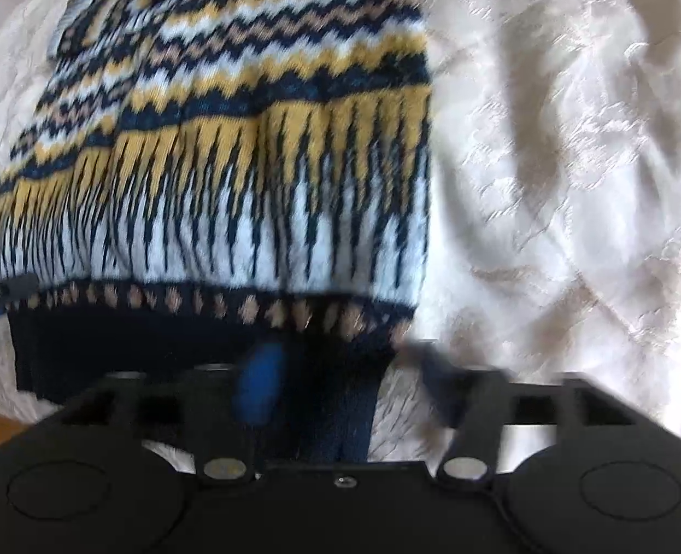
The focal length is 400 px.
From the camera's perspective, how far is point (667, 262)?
0.413 feet

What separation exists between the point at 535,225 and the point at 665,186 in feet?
0.209

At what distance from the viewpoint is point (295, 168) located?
0.171 m

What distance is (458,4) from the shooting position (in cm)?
16.7

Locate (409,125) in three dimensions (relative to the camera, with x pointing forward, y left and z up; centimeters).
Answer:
(15.6, -2.8, 6.1)

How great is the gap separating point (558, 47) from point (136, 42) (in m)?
0.304

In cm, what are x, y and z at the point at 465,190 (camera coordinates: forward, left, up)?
(15.4, -5.0, 3.4)

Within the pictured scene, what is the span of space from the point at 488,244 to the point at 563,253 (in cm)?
3.1

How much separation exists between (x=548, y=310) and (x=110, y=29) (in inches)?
16.24

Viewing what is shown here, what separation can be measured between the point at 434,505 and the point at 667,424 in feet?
0.454

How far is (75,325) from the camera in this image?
0.696 feet

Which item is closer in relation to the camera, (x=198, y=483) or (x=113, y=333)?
(x=198, y=483)

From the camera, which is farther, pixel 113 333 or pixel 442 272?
pixel 113 333

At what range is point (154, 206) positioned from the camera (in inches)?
7.47

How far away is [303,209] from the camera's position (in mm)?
166

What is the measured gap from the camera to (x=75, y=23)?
1.003 feet

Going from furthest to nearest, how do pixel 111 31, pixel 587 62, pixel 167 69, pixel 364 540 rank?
pixel 111 31
pixel 167 69
pixel 587 62
pixel 364 540

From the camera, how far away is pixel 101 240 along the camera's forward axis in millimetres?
203

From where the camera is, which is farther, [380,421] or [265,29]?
[265,29]

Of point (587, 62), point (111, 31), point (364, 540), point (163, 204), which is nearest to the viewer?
point (364, 540)

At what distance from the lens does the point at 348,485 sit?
2.21 inches

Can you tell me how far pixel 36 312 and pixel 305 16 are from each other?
0.262 m

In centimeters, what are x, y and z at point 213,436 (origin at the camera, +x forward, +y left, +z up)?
(6.6, 2.2, -2.8)
